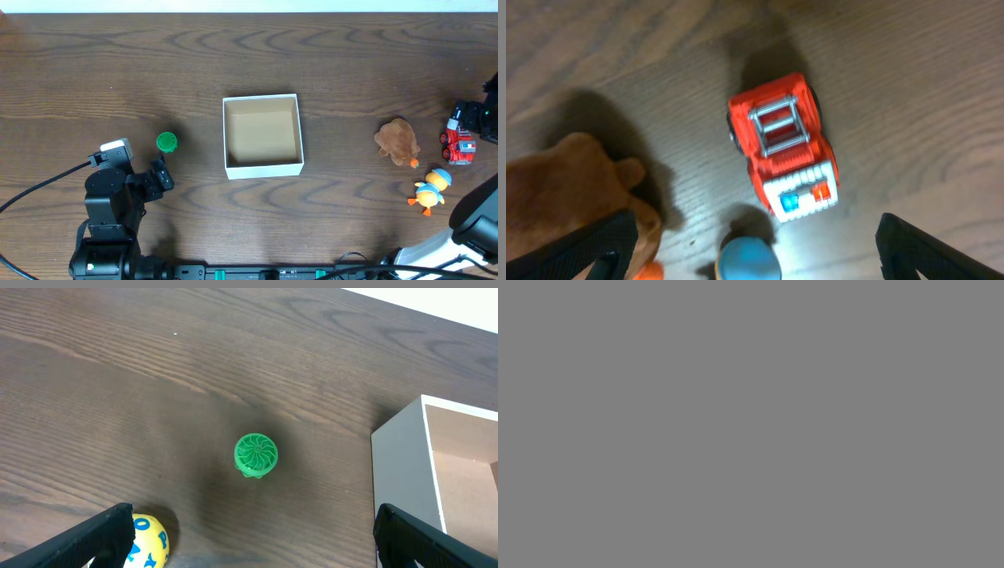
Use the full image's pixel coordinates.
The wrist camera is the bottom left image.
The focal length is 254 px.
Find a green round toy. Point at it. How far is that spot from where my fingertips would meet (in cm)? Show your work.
Where the fingertips would meet: pixel (249, 517), depth ≈ 9.5 cm
Green round toy: pixel (255, 456), depth ≈ 29.4 cm
Ahead = object depth - fingertip depth = 29.4 - 9.5 = 19.9 cm
Right of the fingertips ≈ 0.6 cm
Down from the fingertips ≈ -0.1 cm
Distance = √(ahead² + right² + down²) = √(19.9² + 0.6² + (-0.1)²) = 19.9 cm
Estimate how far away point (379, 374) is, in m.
0.422
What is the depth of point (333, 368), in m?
0.413
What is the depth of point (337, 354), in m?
0.429
